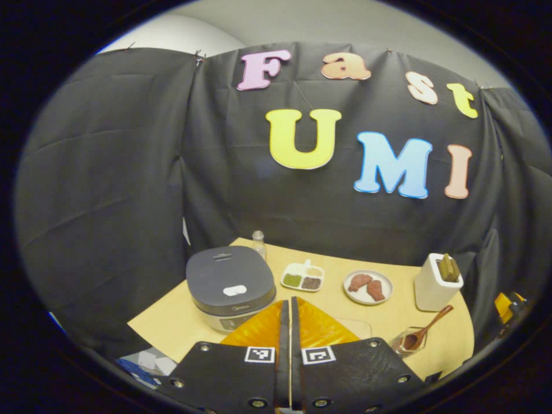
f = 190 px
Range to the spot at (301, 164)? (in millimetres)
roughly 817 millimetres
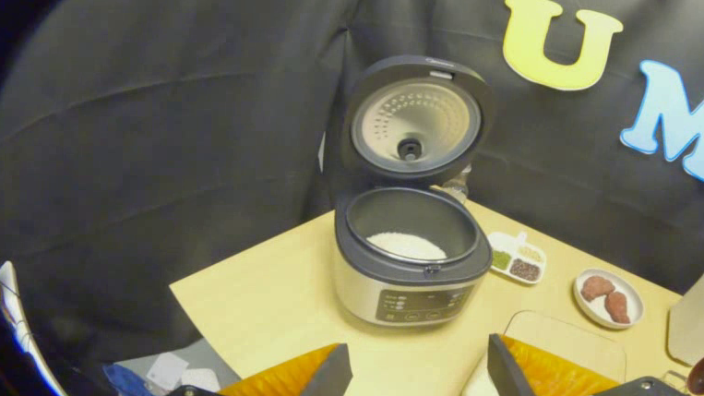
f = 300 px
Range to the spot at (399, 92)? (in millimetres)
roughly 404 millimetres
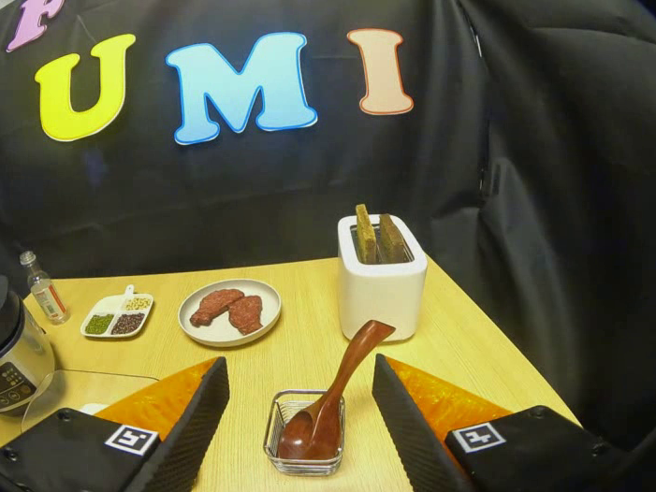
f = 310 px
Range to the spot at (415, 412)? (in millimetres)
roughly 92 millimetres
